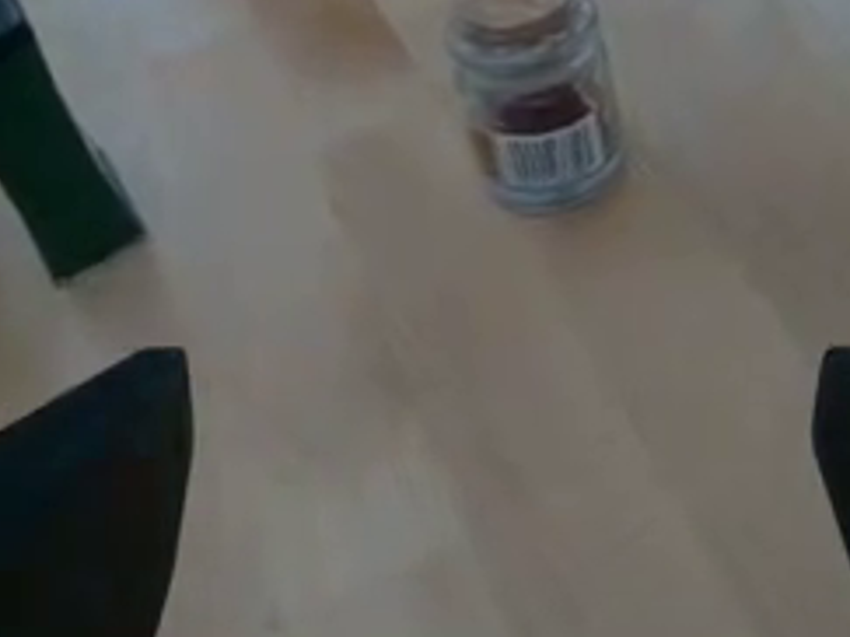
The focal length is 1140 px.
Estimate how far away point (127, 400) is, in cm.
9.1
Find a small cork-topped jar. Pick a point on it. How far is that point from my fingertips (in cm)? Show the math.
Where the fingertips would meet: at (505, 385), depth ~ 10.9 cm
Small cork-topped jar: at (529, 54), depth ~ 28.4 cm
Ahead = object depth - fingertip depth = 28.4 - 10.9 = 17.5 cm
Right of the fingertips ~ 2.3 cm
Down from the fingertips ~ -5.3 cm
Total distance = sqrt(ahead**2 + right**2 + down**2) = sqrt(17.5**2 + 2.3**2 + (-5.3)**2) = 18.4 cm
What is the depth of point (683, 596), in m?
0.226
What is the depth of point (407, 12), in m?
0.407
